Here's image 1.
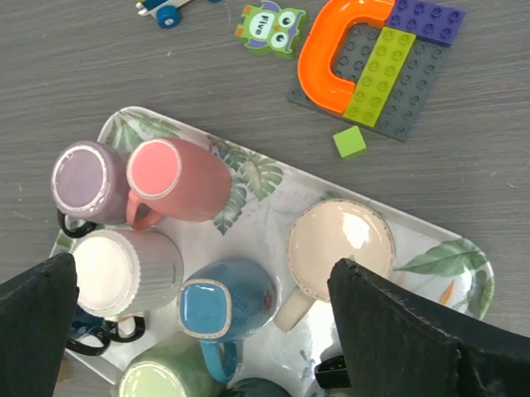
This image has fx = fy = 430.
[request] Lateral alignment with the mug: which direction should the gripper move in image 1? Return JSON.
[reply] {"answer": "left"}
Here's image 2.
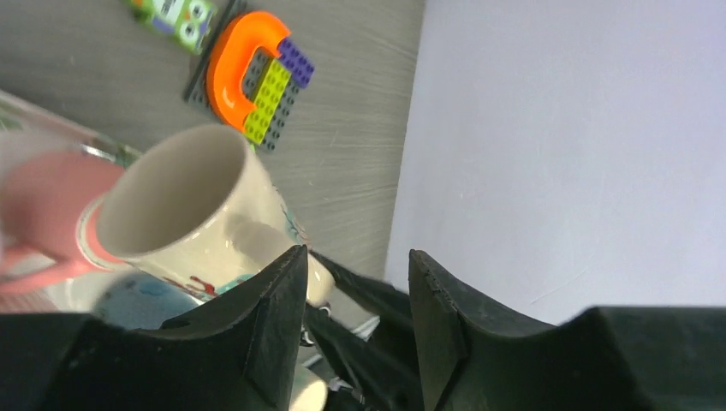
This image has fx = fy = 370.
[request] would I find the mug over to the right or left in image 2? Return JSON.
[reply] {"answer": "left"}
